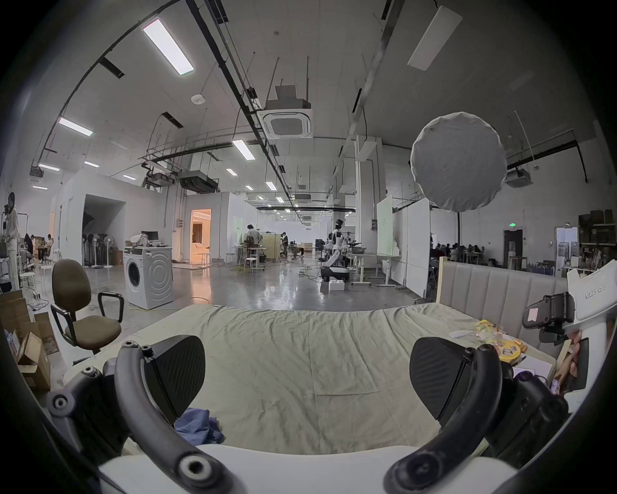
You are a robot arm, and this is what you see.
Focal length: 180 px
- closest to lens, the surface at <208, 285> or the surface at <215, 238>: The surface at <208, 285>
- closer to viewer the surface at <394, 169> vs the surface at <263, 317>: The surface at <263, 317>
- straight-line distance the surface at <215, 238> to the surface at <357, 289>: 598 cm
